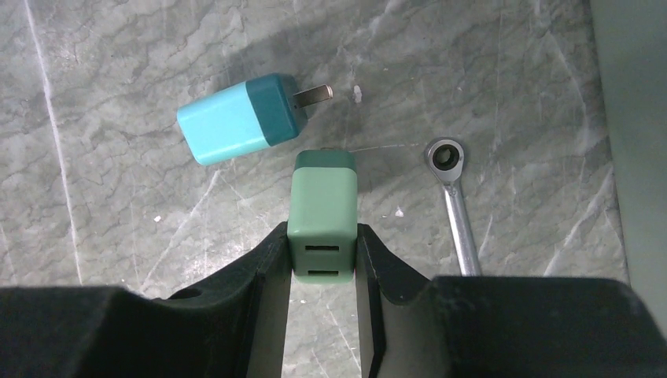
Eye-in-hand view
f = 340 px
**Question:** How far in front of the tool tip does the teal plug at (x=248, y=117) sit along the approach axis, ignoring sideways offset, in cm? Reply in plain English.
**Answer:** Along the gripper's pointing direction, the teal plug at (x=248, y=117) lies ahead of the fingertips by 2.3 cm.

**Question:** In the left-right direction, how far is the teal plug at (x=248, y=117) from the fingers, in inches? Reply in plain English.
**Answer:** Taken left-right from the claw, the teal plug at (x=248, y=117) is located 1.2 in left.

